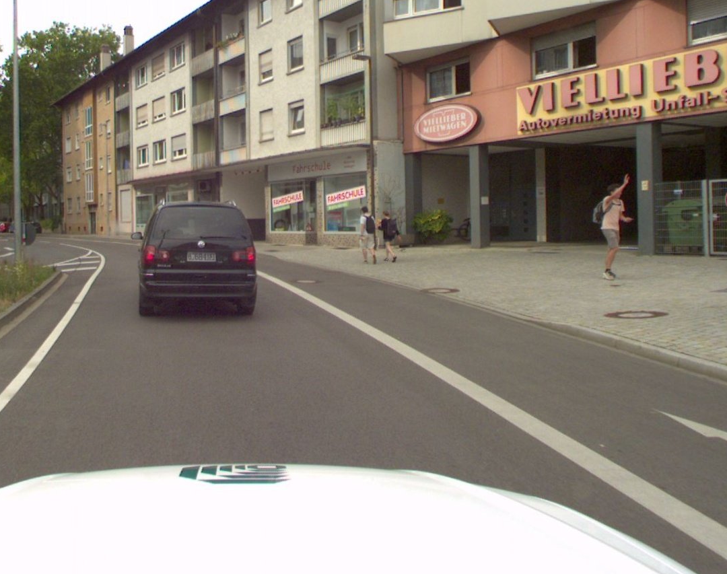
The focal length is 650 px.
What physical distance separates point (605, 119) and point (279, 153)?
13.0 meters

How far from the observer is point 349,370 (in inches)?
258

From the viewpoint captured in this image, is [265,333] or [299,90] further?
[299,90]

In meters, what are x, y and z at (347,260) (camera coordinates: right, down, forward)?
(-0.69, -0.85, 21.13)

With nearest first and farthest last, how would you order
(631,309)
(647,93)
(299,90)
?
(631,309) → (647,93) → (299,90)

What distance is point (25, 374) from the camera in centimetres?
558

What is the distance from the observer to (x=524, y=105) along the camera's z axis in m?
21.7

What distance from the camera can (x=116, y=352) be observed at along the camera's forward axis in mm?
6625

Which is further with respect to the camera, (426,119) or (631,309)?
(426,119)

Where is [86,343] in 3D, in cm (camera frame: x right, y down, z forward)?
(-315, 66, 700)

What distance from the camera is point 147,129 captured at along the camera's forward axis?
42239mm

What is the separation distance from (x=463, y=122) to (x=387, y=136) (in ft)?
10.9

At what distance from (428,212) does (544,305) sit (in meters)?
14.4

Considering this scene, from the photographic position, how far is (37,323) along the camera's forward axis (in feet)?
26.2

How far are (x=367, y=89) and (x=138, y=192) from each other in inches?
994

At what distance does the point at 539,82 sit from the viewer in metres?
21.2

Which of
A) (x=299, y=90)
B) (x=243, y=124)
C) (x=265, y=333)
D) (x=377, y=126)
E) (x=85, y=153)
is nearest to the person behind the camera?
(x=265, y=333)

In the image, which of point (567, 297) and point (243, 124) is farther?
point (243, 124)

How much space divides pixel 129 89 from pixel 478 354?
4325 cm

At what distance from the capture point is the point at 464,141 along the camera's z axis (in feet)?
77.4

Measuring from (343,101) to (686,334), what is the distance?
19250 mm

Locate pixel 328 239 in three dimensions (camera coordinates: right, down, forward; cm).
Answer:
(-167, -196, 2761)

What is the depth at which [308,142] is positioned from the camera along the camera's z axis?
28088 millimetres
